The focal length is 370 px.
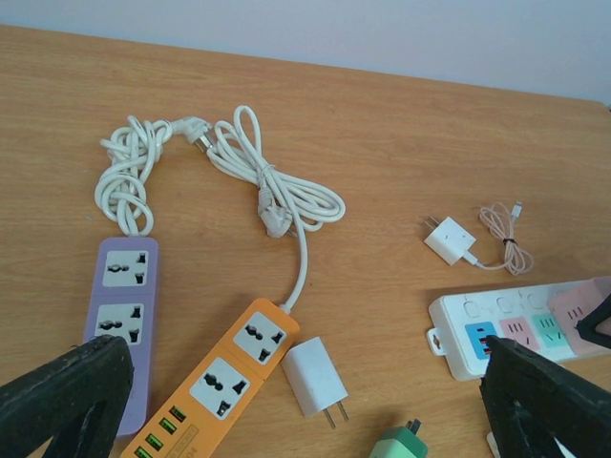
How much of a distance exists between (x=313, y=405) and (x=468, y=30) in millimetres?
602

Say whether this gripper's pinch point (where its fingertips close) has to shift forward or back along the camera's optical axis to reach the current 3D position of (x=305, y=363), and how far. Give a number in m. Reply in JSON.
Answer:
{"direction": "forward", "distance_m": 0.194}

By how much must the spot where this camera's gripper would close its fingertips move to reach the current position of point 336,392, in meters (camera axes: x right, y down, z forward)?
(0.025, 0.092, 0.186)

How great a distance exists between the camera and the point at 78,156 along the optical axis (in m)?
0.404

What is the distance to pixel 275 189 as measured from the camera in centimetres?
40.8

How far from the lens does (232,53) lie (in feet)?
1.865

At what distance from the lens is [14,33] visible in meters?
0.486

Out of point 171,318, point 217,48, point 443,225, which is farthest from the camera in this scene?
point 217,48

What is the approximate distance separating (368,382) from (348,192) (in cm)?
22.2

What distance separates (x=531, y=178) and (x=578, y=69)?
11.77 inches

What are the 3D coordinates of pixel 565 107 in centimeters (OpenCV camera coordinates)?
(50.6, -22.9, 71.1)

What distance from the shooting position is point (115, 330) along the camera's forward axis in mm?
288

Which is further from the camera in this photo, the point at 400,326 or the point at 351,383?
the point at 400,326

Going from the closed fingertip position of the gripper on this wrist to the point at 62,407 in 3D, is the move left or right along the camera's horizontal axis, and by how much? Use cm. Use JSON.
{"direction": "left", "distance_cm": 4.7}

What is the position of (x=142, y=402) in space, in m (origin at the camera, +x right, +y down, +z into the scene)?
(-0.115, 0.126, 0.266)

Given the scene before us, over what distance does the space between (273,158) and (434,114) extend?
0.970 ft

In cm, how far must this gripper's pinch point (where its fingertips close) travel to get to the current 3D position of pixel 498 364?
4.5

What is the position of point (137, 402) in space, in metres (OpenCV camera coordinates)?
(-0.118, 0.126, 0.265)

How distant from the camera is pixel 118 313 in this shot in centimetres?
29.5

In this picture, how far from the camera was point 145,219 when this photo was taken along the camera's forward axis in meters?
0.377

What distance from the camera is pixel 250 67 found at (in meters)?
0.558

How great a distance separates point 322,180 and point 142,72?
286 mm

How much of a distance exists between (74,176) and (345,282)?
0.998 feet

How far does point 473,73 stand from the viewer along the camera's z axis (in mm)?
663

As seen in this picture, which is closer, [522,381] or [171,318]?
[522,381]

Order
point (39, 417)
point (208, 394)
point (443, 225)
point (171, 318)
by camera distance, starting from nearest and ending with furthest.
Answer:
point (39, 417)
point (208, 394)
point (171, 318)
point (443, 225)

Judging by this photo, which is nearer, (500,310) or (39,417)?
(39,417)
